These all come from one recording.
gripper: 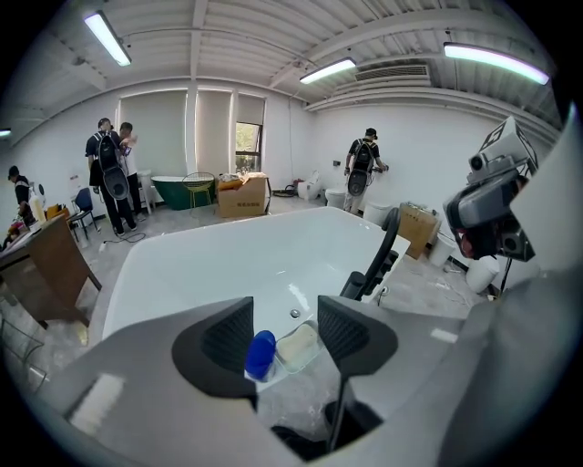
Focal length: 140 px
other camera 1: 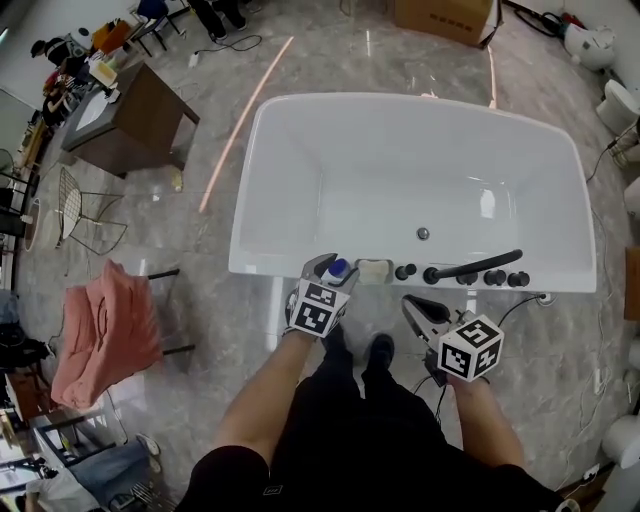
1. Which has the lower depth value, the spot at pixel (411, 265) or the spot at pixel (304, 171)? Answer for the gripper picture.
The spot at pixel (411, 265) is in front.
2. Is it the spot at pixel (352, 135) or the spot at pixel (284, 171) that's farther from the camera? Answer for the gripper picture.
The spot at pixel (284, 171) is more distant.
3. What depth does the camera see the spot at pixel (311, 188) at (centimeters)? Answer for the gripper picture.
I'd say 369 cm.
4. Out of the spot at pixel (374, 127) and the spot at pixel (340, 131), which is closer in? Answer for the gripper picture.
The spot at pixel (374, 127) is nearer the lens.
